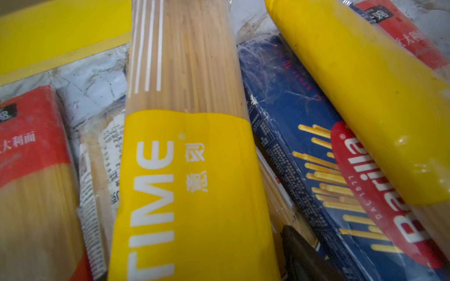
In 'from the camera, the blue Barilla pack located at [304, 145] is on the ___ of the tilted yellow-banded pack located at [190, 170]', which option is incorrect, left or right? Left.
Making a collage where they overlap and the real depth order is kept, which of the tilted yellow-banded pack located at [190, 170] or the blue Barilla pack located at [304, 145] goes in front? The tilted yellow-banded pack.
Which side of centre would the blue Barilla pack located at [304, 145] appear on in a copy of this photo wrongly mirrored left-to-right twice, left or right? Right.
